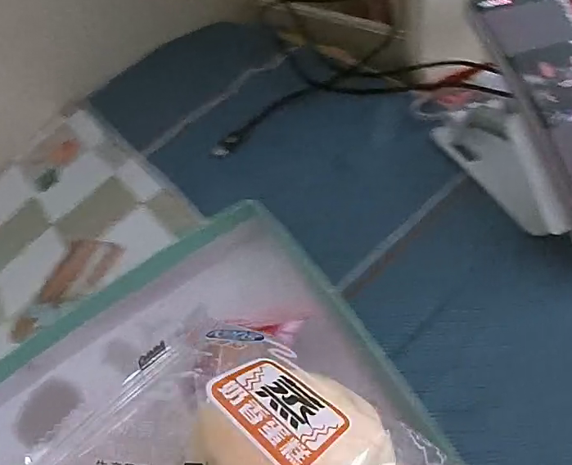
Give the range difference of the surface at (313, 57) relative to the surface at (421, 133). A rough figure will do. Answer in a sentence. The depth gap between the surface at (421, 133) and the farther surface at (313, 57) is 10 cm.
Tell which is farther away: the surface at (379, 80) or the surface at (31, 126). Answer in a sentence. Of the two, the surface at (379, 80) and the surface at (31, 126), the farther is the surface at (31, 126).
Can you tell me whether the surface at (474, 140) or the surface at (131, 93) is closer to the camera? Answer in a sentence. Measured from the camera, the closer of the surface at (474, 140) and the surface at (131, 93) is the surface at (474, 140).
